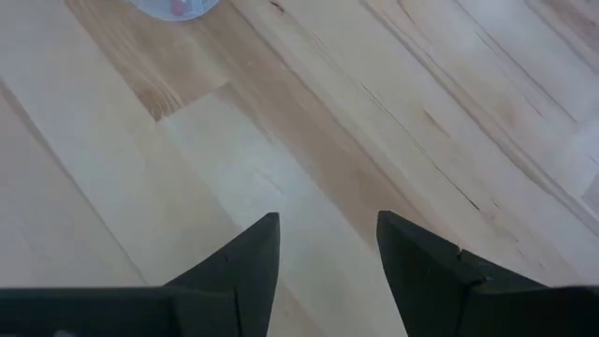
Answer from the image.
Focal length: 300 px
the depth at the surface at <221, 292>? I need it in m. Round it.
About 0.06 m.
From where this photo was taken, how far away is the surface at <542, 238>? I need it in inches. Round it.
About 7 in.
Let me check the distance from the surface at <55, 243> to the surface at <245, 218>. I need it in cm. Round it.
About 8 cm.
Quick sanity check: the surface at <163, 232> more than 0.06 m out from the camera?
Yes.
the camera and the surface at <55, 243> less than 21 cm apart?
Yes.
